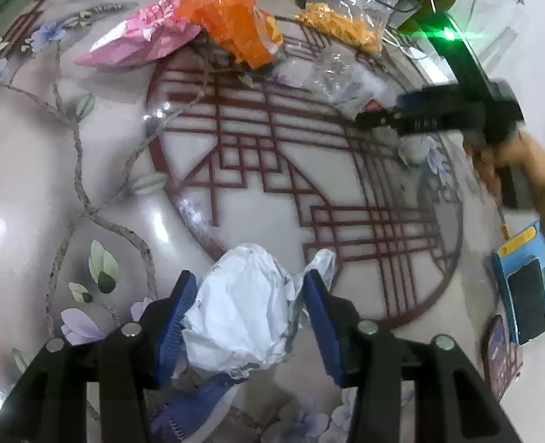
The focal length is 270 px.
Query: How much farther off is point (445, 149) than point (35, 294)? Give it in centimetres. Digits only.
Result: 26.2
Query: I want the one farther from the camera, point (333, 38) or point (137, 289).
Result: point (333, 38)
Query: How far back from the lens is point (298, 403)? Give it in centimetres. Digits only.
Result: 16.4
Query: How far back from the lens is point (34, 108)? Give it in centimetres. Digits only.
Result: 14.8
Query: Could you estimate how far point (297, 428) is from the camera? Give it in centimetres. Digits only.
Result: 15.6
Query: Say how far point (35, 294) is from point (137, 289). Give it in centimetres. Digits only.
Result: 7.3
